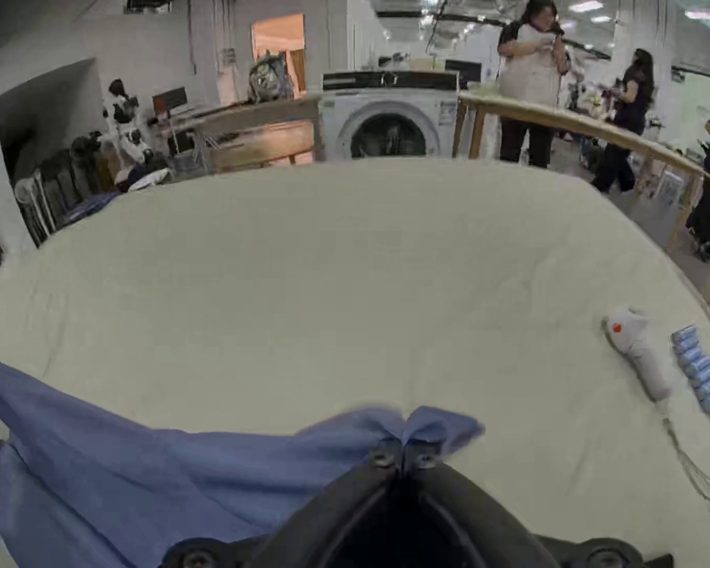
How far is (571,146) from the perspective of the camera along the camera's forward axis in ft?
13.896

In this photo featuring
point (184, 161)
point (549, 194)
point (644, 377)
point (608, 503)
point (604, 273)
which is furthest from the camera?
point (184, 161)

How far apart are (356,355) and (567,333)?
0.247 meters

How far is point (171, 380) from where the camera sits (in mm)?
290

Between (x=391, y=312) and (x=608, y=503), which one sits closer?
(x=608, y=503)

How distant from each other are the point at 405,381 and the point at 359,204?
40.0 centimetres

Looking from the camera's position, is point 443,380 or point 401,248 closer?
point 443,380

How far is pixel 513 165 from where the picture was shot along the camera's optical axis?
78.5cm

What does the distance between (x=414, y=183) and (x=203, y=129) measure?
4.698 ft

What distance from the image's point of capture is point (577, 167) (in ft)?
10.349

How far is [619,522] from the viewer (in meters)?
0.116

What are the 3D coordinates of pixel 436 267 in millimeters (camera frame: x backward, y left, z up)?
(-393, -112, 23)

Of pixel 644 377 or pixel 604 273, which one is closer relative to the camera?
pixel 644 377

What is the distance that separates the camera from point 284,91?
1351 millimetres

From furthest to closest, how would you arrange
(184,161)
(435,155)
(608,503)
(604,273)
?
1. (184,161)
2. (435,155)
3. (604,273)
4. (608,503)

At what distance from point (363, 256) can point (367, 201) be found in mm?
197

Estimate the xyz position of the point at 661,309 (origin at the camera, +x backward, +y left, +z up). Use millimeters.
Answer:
(-283, -470, -26)

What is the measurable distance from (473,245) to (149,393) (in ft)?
1.603

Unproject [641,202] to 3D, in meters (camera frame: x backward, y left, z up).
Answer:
(-2.162, -3.146, 1.051)

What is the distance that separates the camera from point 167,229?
1.990ft

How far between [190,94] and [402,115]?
573.7 cm

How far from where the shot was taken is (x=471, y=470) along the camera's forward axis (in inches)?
7.51

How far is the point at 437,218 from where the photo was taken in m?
0.506
